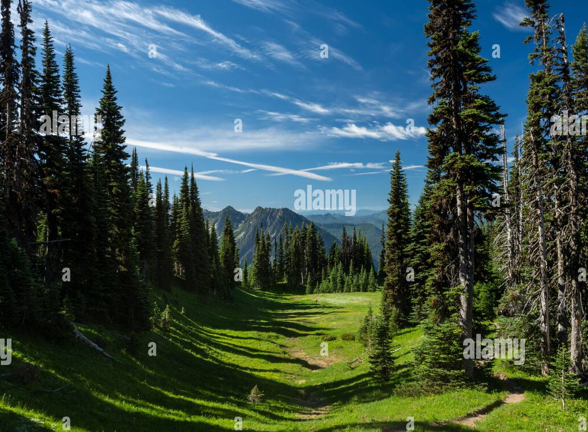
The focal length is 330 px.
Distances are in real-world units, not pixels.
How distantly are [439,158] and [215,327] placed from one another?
1664 inches

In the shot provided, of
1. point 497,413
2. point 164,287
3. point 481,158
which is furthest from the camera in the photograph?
point 164,287

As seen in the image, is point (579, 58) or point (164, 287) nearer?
point (579, 58)

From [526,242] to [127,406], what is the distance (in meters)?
30.3

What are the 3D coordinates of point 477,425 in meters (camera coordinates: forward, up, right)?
(12.66, -8.63, 7.55)

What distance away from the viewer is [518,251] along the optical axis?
105 feet

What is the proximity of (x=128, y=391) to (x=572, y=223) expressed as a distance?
1072 inches

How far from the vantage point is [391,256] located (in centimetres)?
4319

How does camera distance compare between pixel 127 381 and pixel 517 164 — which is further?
pixel 517 164

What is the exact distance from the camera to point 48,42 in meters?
31.7

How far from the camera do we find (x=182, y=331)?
38486mm

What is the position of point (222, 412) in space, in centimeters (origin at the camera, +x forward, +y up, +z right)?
(1927, -1140, -409)

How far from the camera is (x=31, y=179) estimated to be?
26268 mm

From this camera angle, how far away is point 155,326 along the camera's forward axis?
33.0 m

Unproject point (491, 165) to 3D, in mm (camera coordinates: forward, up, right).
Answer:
(18227, 2864, 11406)

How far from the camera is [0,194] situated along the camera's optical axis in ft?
80.4

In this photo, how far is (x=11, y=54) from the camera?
2566 centimetres

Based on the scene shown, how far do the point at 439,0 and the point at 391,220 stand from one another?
28549 mm

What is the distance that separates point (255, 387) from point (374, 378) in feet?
28.9

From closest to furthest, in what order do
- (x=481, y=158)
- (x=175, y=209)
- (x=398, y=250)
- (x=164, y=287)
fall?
(x=481, y=158), (x=398, y=250), (x=164, y=287), (x=175, y=209)

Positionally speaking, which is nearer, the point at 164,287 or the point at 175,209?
the point at 164,287

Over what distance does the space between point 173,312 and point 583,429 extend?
43202mm

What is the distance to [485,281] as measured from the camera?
20.4 metres
